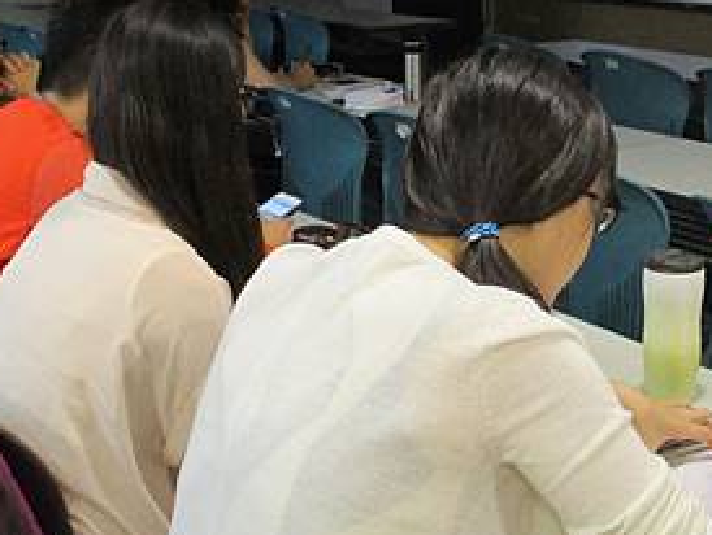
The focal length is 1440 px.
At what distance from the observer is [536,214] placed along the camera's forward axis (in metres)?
1.35

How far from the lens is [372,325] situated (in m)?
1.22

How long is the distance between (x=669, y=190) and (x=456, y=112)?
2320 millimetres

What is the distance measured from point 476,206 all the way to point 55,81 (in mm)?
1289

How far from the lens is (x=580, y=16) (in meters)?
8.35

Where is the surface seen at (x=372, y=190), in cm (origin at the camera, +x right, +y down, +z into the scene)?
(6, -26, 485)

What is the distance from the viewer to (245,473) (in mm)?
1269

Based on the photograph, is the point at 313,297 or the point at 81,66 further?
the point at 81,66

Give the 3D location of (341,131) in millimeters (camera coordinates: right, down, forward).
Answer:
(-41, -397, 4185)

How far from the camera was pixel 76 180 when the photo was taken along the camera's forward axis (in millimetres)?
2290

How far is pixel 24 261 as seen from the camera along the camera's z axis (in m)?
1.81

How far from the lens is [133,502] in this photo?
5.68 feet

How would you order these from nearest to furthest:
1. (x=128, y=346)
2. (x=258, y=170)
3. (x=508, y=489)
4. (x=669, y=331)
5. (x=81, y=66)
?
(x=508, y=489)
(x=128, y=346)
(x=669, y=331)
(x=81, y=66)
(x=258, y=170)

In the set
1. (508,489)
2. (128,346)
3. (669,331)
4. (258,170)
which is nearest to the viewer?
(508,489)

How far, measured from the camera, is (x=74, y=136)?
2.38 meters

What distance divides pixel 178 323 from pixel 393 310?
53cm

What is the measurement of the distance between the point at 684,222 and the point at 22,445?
2.19 meters

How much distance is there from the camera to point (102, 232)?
1747 mm

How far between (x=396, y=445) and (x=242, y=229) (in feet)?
2.48

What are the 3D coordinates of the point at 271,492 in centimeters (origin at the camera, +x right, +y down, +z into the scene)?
(-7, 19, 124)

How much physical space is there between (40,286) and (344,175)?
2531 mm

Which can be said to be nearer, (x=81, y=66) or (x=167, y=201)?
(x=167, y=201)

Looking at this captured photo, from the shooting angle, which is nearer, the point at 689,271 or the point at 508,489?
the point at 508,489
